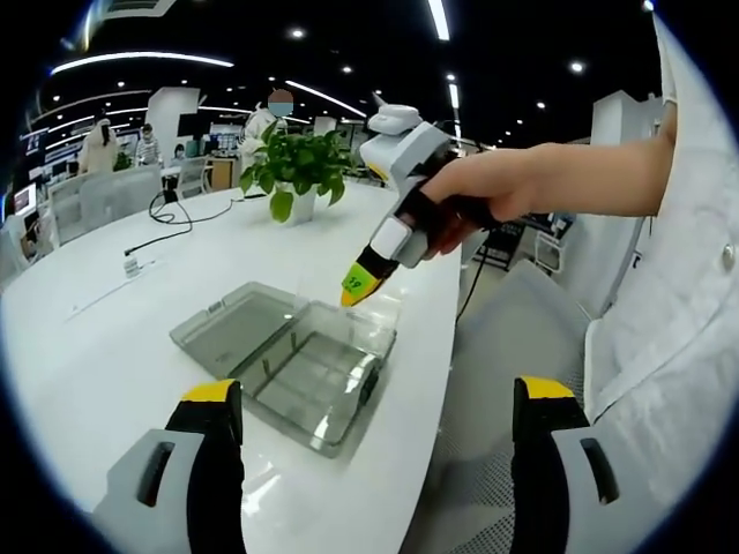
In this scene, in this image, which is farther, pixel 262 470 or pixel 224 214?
pixel 224 214

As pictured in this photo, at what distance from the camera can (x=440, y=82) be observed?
11.136 feet

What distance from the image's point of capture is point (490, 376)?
0.248 m

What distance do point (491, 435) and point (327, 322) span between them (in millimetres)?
239

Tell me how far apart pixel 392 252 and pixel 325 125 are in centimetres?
602.6

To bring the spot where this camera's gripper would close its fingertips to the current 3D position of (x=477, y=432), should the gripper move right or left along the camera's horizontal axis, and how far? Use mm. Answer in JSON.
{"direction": "right", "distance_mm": 102}

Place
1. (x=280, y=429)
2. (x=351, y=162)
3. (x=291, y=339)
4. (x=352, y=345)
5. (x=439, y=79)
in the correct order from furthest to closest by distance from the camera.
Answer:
(x=439, y=79) → (x=351, y=162) → (x=352, y=345) → (x=291, y=339) → (x=280, y=429)

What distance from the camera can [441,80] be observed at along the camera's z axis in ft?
10.873

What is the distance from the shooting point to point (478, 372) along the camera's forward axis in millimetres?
270

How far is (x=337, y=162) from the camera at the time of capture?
65.6cm

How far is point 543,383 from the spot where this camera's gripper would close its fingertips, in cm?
8.1

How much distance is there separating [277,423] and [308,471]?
0.174 ft

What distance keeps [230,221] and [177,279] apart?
369 millimetres

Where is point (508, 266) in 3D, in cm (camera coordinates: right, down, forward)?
(166.8, -12.4, 272.4)

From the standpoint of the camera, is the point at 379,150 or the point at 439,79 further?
the point at 439,79

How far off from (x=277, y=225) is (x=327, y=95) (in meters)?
5.490

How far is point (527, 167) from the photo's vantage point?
6.24 inches

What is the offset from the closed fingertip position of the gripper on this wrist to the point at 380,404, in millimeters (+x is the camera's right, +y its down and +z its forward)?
(2, 81, 123)

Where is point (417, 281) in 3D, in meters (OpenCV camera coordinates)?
(0.091, 0.011, 0.520)

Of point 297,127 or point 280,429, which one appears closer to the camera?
point 280,429

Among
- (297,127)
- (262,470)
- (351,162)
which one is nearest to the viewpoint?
(262,470)

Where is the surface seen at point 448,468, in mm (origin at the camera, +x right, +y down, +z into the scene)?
(73, 191, 178)

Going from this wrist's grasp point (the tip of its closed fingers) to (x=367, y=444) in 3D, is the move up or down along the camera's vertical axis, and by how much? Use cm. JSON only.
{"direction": "down", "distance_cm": 10.3}

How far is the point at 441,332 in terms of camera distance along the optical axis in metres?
0.371

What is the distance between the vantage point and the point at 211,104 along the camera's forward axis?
3564 millimetres

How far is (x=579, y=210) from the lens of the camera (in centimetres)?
16.4

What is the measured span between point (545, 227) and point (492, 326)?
281.1cm
